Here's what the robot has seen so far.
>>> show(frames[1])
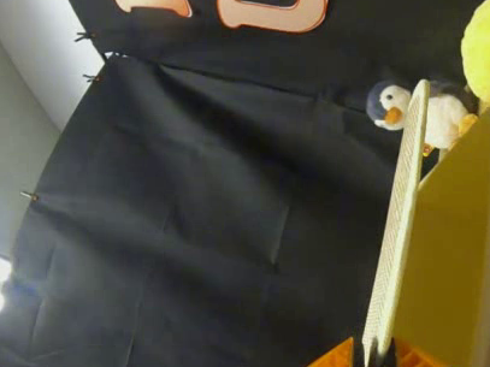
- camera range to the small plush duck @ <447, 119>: 62.9cm
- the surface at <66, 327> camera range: 114.6cm
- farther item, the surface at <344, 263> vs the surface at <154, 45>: the surface at <154, 45>
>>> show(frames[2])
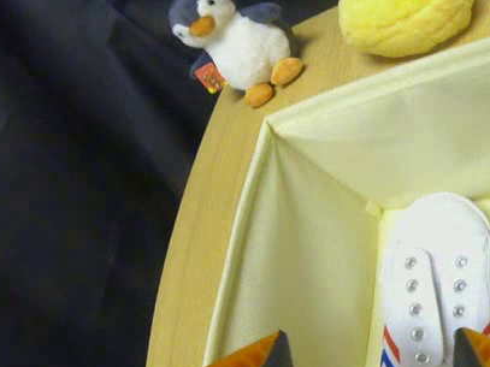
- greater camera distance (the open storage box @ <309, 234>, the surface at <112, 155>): the surface at <112, 155>
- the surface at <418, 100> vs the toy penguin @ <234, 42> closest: the surface at <418, 100>
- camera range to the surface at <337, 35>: 55.9cm
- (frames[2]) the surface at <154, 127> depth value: 104.0cm
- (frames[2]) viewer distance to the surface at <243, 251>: 20.5cm
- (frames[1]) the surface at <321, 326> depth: 102.9cm
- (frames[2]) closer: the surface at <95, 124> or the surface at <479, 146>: the surface at <479, 146>
